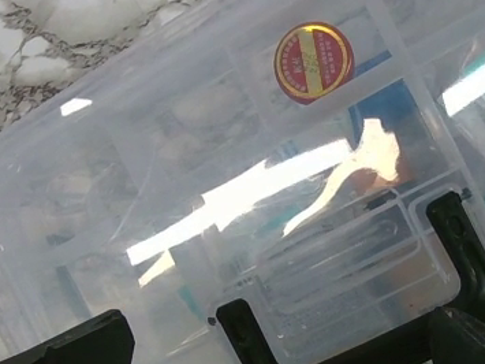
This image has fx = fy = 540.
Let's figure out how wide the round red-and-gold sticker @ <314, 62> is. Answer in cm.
2.3 centimetres
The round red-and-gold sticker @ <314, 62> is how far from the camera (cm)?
15.6 centimetres
